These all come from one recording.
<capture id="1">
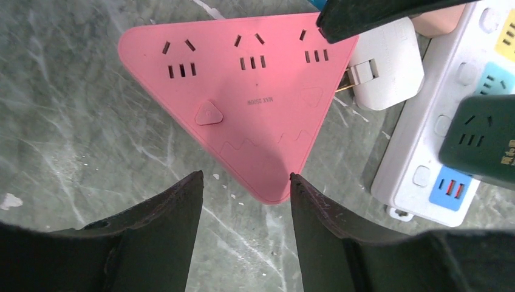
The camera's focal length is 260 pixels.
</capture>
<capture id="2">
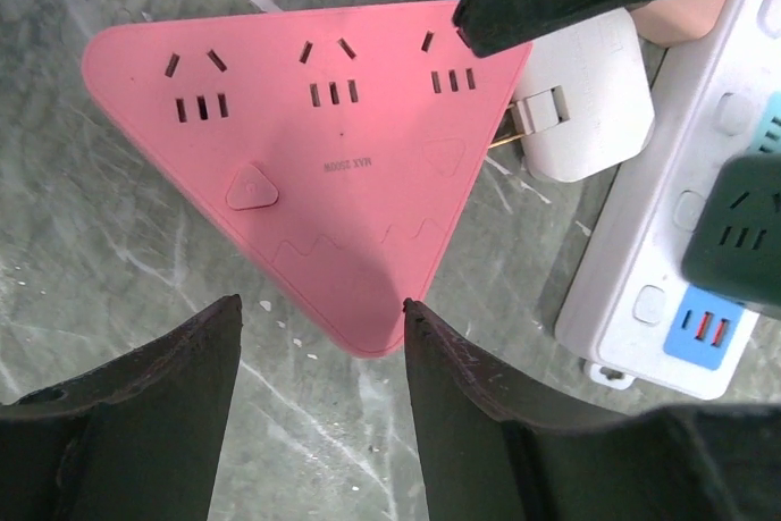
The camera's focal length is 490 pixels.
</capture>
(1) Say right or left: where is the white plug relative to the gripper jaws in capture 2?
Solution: Right.
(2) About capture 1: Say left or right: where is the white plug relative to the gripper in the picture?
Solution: Right.
